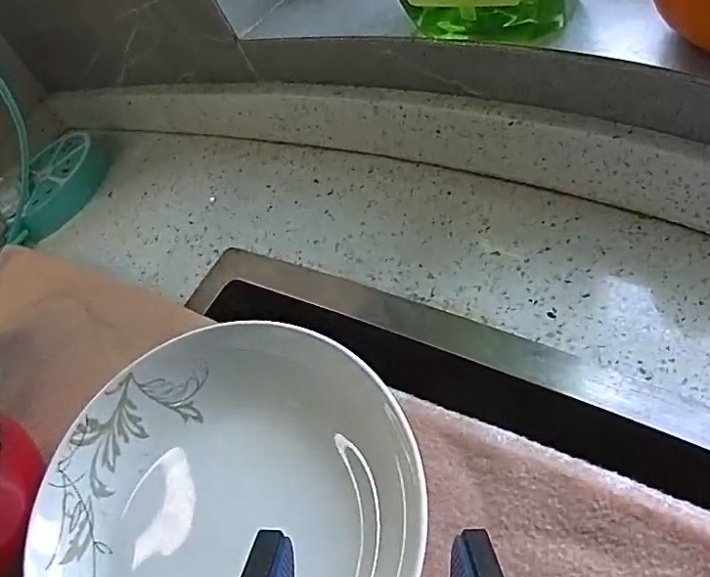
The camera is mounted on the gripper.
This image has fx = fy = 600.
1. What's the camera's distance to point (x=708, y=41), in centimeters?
22.1 centimeters
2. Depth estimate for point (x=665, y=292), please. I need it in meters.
0.263 meters
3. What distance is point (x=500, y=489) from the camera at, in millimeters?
201 millimeters
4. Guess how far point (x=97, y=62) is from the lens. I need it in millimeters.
502 millimeters
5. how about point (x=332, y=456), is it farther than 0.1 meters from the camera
yes
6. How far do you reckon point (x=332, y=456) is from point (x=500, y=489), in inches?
2.7 inches
